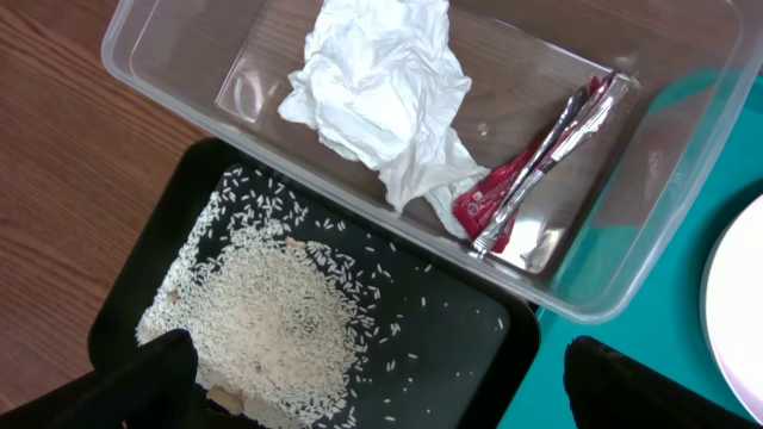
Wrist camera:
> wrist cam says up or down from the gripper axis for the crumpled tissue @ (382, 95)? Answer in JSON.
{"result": "up"}
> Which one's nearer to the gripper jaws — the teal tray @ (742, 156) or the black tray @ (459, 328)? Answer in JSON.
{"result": "black tray"}
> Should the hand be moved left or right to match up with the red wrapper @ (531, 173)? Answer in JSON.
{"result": "right"}
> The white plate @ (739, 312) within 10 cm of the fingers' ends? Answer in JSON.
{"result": false}
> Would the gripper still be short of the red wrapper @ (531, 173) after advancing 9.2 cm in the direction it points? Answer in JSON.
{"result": true}
